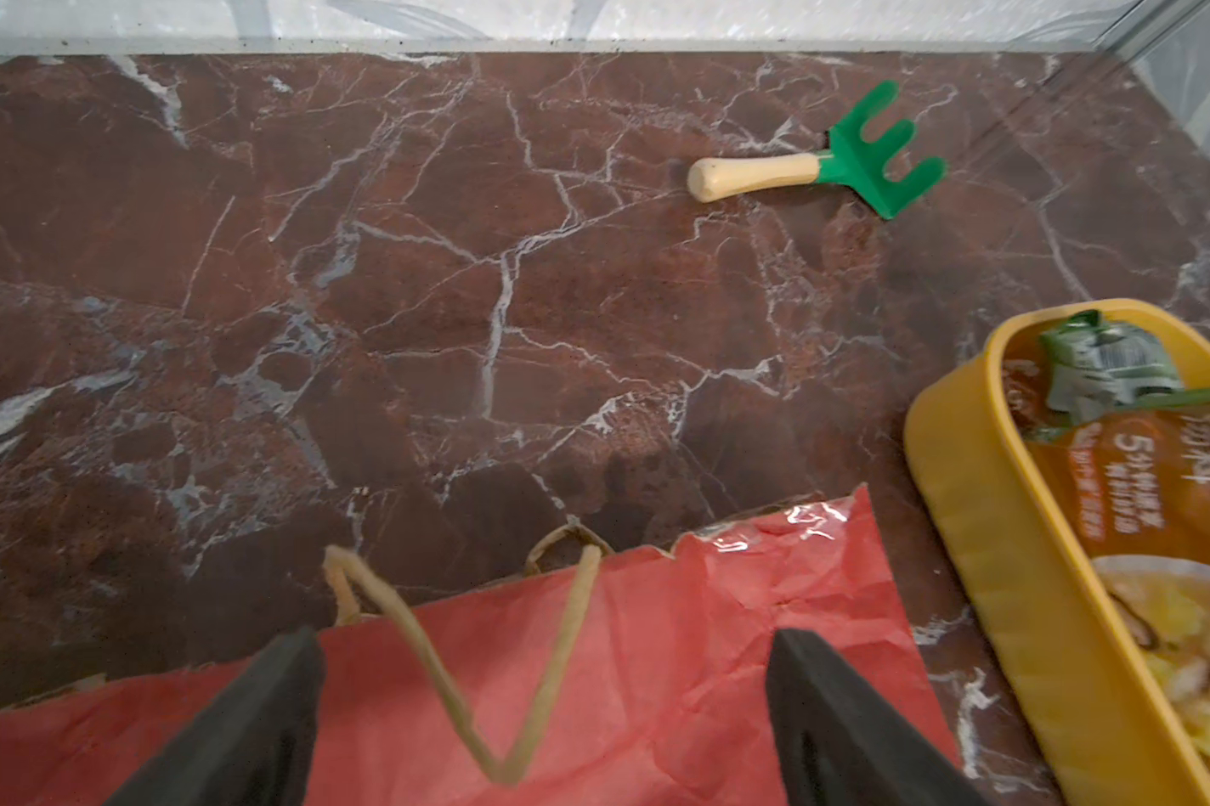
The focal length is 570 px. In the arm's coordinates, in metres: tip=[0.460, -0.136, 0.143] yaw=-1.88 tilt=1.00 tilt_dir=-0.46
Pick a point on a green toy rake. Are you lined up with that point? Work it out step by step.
Green toy rake: pixel (854, 159)
Spot straight below the gripper: (477, 671)
Gap right in the picture ≈ 0.236 m
Gap up in the picture ≈ 0.278 m
Picture right, in the arm's axes = (cos(yaw), sin(yaw)) = (cos(-1.88), sin(-1.88)) = (-0.304, -0.953)
Picture up, in the arm's axes = (-sin(yaw), cos(yaw)) = (0.953, -0.304)
Move = gap right × picture right + gap up × picture up = 0.236 × (-0.304, -0.953) + 0.278 × (0.953, -0.304) = (0.193, -0.309) m
Goal = tip + move = (0.460, -0.136) + (0.193, -0.309) = (0.653, -0.445) m
Distance to move = √(0.193² + (-0.309)²) = 0.364 m
Lined up (within 0.02 m)? 0.364 ≥ 0.02, so no
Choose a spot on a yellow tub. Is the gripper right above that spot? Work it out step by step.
Yellow tub: pixel (1132, 775)
Spot straight below the gripper: (477, 671)
Gap right in the picture ≈ 0.237 m
Gap up in the picture ≈ -0.029 m
Picture right, in the arm's axes = (cos(yaw), sin(yaw)) = (cos(-1.88), sin(-1.88)) = (-0.304, -0.953)
Picture up, in the arm's axes = (-sin(yaw), cos(yaw)) = (0.953, -0.304)
Move = gap right × picture right + gap up × picture up = 0.237 × (-0.304, -0.953) + (-0.029) × (0.953, -0.304) = (-0.100, -0.217) m
Goal = tip + move = (0.460, -0.136) + (-0.100, -0.217) = (0.360, -0.353) m
Distance to move = √((-0.100)² + (-0.217)²) = 0.239 m
Lined up (within 0.02 m)? 0.239 ≥ 0.02, so no
